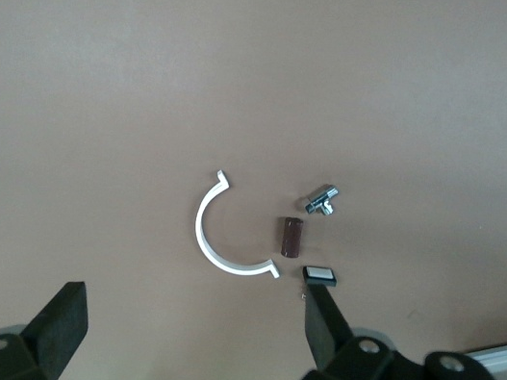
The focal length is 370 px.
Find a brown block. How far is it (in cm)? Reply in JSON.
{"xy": [291, 237], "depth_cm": 60.2}
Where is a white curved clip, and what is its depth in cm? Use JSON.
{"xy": [204, 245], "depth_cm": 61.4}
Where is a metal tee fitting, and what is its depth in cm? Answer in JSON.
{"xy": [324, 202], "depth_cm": 59.5}
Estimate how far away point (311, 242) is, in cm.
62.6
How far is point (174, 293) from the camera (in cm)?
65.3
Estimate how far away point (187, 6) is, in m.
0.577
